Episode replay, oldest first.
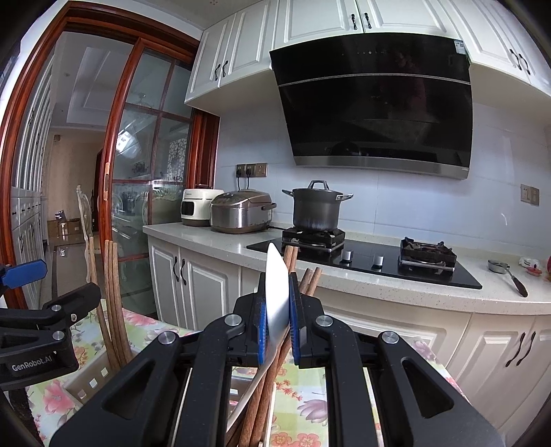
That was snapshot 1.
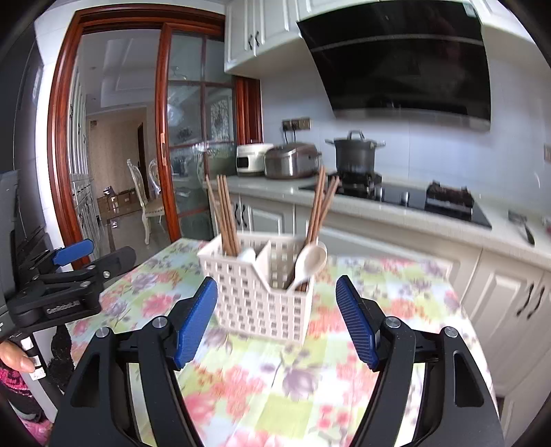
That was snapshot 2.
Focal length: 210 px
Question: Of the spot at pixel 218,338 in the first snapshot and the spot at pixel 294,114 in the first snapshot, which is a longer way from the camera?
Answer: The spot at pixel 294,114 in the first snapshot.

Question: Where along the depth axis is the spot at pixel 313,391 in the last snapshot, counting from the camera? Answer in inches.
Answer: 8.2 in.

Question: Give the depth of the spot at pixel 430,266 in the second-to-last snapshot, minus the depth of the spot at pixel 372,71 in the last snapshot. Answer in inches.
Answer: -7.2 in.

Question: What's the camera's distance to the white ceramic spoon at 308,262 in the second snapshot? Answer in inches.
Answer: 10.7 in.

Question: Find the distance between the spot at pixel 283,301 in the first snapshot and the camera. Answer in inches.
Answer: 3.8 in.

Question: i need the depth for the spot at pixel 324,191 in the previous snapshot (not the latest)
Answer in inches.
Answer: 30.3 in.

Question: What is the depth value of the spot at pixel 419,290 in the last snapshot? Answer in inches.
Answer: 14.7 in.

